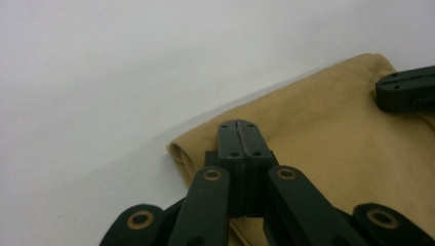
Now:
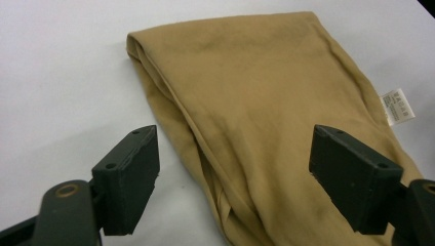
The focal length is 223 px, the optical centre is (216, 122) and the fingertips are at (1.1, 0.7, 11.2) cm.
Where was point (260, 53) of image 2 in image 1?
[327, 129]
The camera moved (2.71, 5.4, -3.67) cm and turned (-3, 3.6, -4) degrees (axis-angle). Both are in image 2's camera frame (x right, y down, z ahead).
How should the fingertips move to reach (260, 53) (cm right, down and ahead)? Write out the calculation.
Same point in image 1: (327, 129)
Lens distortion: small
Without the rotation = (327, 129) rotated by (3, -3.6, 4) degrees = (310, 124)
Parallax in y = 124 − 53 = 71 px
Pixels from centre = 124 − 122 = 2 px
Depth = (focal length × move down − pixels from centre × move ahead) / parallax = (223 × 5.4 − 2 × (-3.67)) / 71 = (1204.2 − (-7.34)) / 71 = 1211.54 / 71 = 17.1 cm
Right of the camera = (x − centre x) × depth / focal length = (260 − 216) × 17.1 / 223 = 3.4 cm
Down from the camera = (y − centre y) × depth / focal length = (53 − 122) × 17.1 / 223 = -5.3 cm
Offset = (right, down, depth) − fingertips = (3.4, -5.3, 17.1) − (1.1, 0.7, 11.2) = (2.3, -6.0, 5.9) cm
Between the fingers? no
